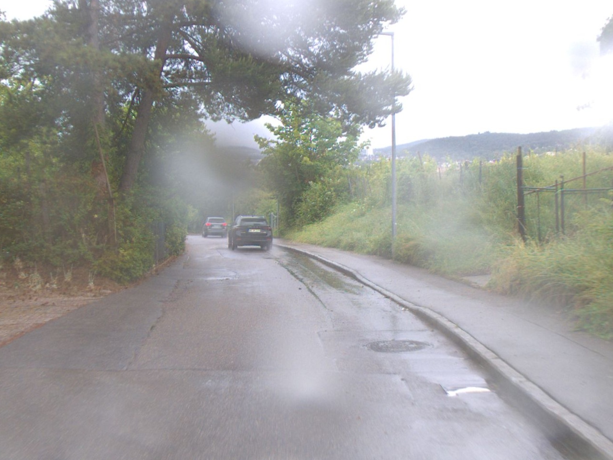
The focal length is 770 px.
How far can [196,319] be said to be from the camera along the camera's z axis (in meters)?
10.7

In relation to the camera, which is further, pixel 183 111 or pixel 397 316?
pixel 183 111

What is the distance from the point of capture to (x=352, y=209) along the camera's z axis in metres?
38.2

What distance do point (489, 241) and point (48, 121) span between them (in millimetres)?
9754

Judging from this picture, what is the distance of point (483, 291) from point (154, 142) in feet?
31.6

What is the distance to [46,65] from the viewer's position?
15.9 meters

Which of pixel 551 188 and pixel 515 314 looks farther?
pixel 551 188

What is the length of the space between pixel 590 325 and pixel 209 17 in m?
9.78

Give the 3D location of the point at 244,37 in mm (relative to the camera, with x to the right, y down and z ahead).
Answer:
(-1368, -4071, 17040)

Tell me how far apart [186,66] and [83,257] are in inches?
187

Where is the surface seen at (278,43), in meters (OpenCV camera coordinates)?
(-0.56, -3.57, 15.43)

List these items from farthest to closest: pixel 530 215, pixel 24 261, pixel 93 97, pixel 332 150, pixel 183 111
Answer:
1. pixel 332 150
2. pixel 183 111
3. pixel 530 215
4. pixel 93 97
5. pixel 24 261

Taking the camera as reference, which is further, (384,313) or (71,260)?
(71,260)

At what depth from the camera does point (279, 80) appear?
18.7 metres

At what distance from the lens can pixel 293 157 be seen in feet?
145

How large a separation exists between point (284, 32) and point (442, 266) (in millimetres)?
6128

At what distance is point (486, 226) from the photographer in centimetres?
1818

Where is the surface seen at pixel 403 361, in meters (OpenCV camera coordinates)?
(0.97, 1.26, 7.80)

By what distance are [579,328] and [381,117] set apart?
32.9 feet

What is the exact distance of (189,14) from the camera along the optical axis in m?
14.1

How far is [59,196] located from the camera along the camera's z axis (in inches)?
588

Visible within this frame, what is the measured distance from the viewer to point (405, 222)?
82.5 feet

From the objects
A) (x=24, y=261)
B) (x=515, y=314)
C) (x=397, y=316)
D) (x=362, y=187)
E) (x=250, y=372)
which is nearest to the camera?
(x=250, y=372)
